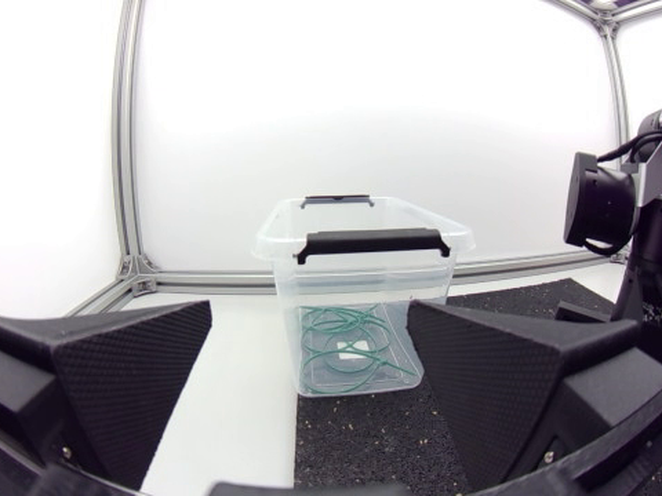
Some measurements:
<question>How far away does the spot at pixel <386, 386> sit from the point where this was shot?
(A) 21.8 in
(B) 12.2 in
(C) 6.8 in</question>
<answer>B</answer>
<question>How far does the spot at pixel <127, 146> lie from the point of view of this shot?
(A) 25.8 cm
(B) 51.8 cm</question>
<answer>B</answer>
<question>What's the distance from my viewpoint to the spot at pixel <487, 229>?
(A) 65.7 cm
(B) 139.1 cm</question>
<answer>A</answer>
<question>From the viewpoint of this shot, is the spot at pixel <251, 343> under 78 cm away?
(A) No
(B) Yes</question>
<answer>B</answer>
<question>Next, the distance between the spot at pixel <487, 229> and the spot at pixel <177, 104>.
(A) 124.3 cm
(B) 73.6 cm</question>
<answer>B</answer>
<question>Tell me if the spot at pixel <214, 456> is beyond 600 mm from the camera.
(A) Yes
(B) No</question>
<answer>B</answer>
